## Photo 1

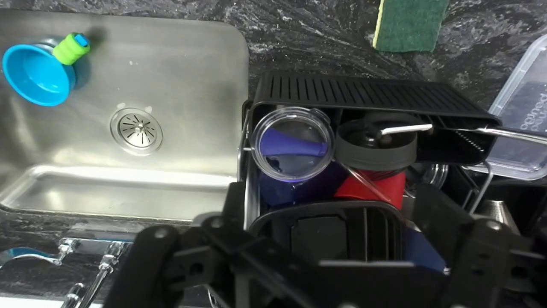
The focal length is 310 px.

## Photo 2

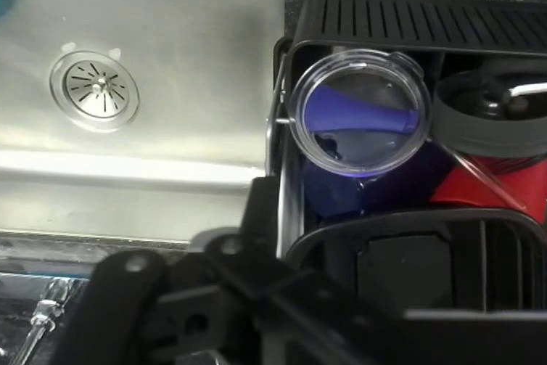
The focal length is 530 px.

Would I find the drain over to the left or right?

left

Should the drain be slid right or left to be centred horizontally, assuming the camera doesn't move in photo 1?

right

